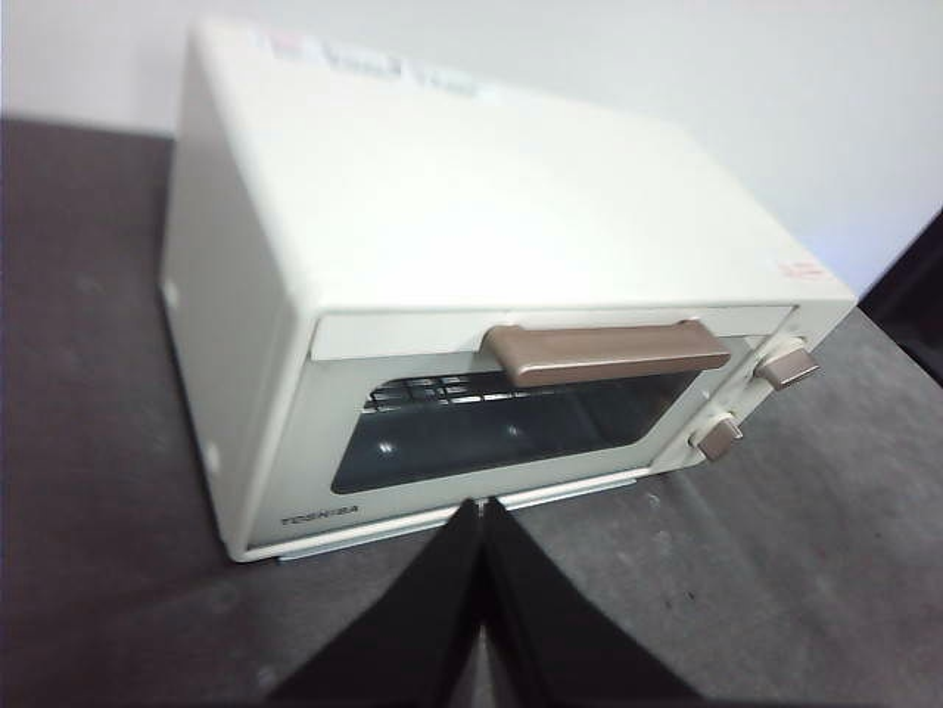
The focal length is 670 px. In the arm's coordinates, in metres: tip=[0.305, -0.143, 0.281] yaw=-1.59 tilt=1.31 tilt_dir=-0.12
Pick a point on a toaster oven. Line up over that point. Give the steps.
Toaster oven: pixel (450, 286)
Spot straight below the gripper: below the image
Offset right in the image ≈ 0.000 m
Offset up in the image ≈ 0.146 m
Image right, in the arm's axes = (cos(yaw), sin(yaw)) = (cos(-1.59), sin(-1.59)) = (-0.019, -1.000)
Image up, in the arm's axes = (-sin(yaw), cos(yaw)) = (1.000, -0.019)
Move = offset right × image right + offset up × image up = 0.000 × (-0.019, -1.000) + 0.146 × (1.000, -0.019) = (0.146, -0.003) m
Target = tip + move = (0.305, -0.143) + (0.146, -0.003) = (0.451, -0.146) m
Length of the move = √(0.146² + (-0.003)²) = 0.146 m
Lined up to begin with (within 0.02 m)? 0.146 ≥ 0.02, so no
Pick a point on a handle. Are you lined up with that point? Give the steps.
Handle: pixel (538, 357)
Spot straight below the gripper: below the image
Offset right in the image ≈ 0.044 m
Offset up in the image ≈ 0.140 m
Image right, in the arm's axes = (cos(yaw), sin(yaw)) = (cos(-1.59), sin(-1.59)) = (-0.019, -1.000)
Image up, in the arm's axes = (-sin(yaw), cos(yaw)) = (1.000, -0.019)
Move = offset right × image right + offset up × image up = 0.044 × (-0.019, -1.000) + 0.140 × (1.000, -0.019) = (0.139, -0.047) m
Target = tip + move = (0.305, -0.143) + (0.139, -0.047) = (0.444, -0.190) m
Length of the move = √(0.139² + (-0.047)²) = 0.147 m
Lined up (within 0.02 m)? 0.147 ≥ 0.02, so no
